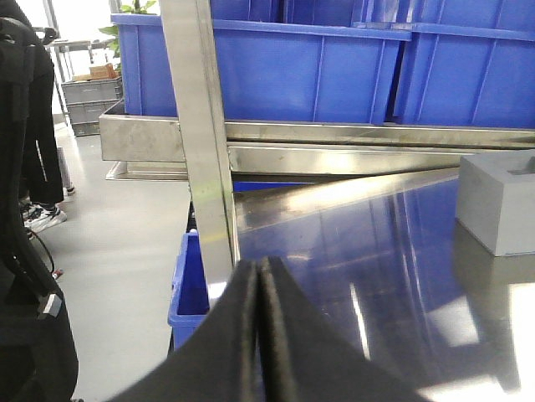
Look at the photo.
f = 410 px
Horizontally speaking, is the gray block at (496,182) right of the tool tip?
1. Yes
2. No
1
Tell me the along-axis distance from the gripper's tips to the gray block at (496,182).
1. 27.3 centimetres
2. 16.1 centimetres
1
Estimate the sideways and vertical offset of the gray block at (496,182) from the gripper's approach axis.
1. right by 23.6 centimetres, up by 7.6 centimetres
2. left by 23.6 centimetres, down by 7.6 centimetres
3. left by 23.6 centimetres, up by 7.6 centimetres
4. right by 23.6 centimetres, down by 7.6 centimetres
4
